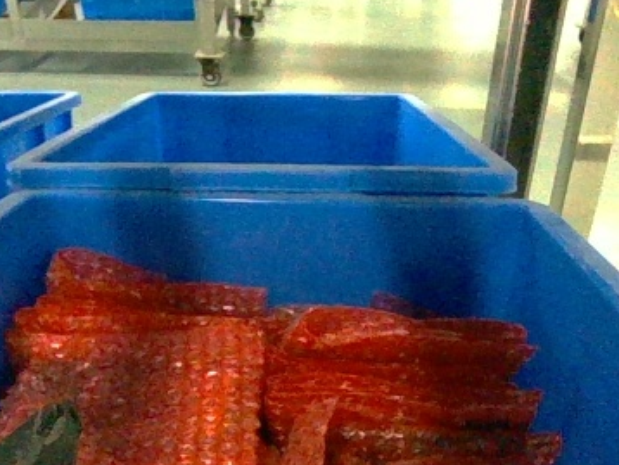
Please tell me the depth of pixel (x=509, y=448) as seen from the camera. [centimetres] about 35.2 centimetres
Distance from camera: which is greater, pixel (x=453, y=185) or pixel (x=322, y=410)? pixel (x=453, y=185)
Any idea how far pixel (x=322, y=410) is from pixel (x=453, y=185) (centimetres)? about 21.0 centimetres
